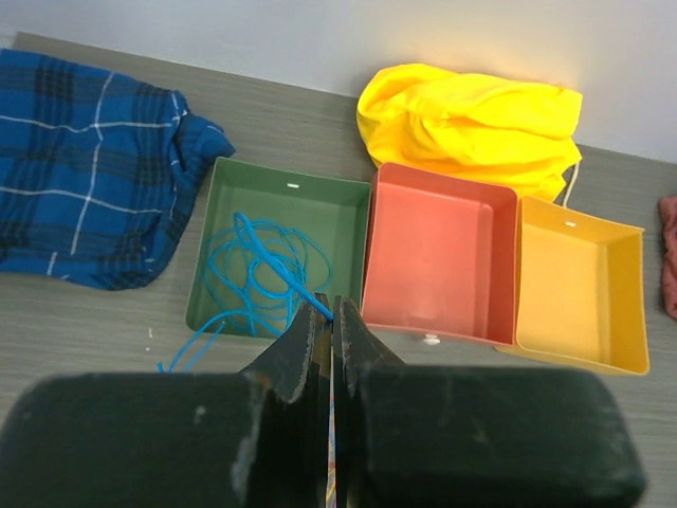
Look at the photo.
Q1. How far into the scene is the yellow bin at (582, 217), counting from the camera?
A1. Around 0.554 meters.

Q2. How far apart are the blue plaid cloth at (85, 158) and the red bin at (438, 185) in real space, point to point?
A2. The distance is about 0.422 meters.

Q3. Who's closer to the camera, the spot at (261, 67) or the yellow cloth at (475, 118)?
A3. The yellow cloth at (475, 118).

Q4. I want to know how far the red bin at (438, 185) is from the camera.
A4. Somewhere near 0.536 meters.

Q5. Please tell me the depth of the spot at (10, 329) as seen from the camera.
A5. About 0.432 meters from the camera.

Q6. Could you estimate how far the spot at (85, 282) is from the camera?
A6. Somewhere near 0.440 meters.

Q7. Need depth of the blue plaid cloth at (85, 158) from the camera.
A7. The depth is 0.465 meters.

